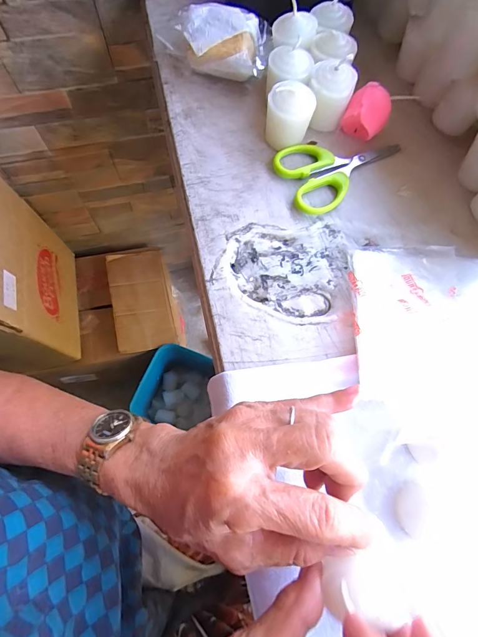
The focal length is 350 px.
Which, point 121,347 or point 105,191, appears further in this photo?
point 121,347

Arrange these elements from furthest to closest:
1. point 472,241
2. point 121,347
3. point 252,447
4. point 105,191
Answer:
point 121,347 > point 105,191 > point 472,241 > point 252,447

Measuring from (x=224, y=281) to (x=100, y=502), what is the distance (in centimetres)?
19.1

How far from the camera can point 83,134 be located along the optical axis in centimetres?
57.3

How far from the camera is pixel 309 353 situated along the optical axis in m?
0.26

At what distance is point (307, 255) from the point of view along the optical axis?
284 mm

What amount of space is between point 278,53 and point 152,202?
52.5 cm

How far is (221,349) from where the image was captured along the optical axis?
0.26m

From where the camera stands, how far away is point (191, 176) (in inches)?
11.84

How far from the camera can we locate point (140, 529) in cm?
34.9

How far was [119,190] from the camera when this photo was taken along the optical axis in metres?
0.71

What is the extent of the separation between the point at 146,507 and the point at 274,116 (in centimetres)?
29.1

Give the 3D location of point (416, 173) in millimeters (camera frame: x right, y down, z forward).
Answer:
(158, -129, 312)

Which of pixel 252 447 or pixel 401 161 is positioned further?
pixel 401 161

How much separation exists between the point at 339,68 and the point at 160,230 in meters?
0.66

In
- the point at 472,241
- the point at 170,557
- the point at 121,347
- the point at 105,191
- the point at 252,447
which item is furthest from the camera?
the point at 121,347

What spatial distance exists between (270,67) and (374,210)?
149mm

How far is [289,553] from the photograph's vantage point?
0.544 feet

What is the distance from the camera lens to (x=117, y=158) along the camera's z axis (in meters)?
0.63

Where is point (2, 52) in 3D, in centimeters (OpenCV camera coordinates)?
(-29.6, -33.3, 43.9)

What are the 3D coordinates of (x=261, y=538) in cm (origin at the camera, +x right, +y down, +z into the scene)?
(1.1, 10.7, 17.1)

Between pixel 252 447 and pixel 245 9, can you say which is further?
pixel 245 9

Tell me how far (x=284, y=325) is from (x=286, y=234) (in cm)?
7.9
